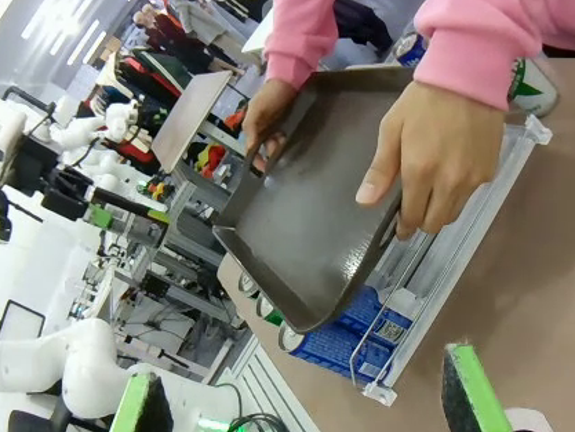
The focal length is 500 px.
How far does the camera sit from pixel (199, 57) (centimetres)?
Somewhere near 512.4 centimetres.

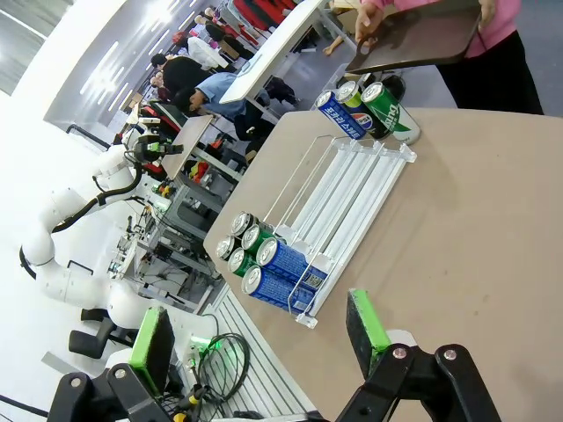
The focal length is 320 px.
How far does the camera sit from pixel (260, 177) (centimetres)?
Somewhere near 104.7 centimetres.

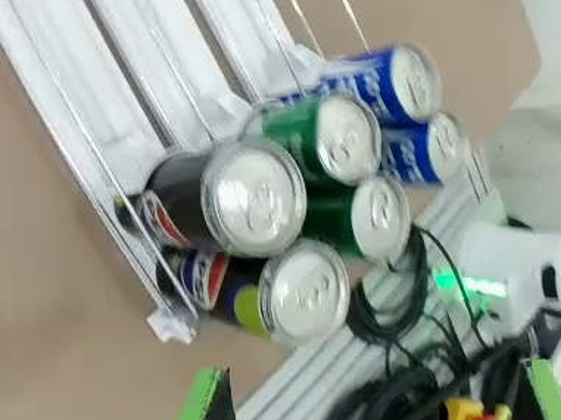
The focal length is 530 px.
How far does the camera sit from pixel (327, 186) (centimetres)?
Somewhere near 30.6 centimetres.

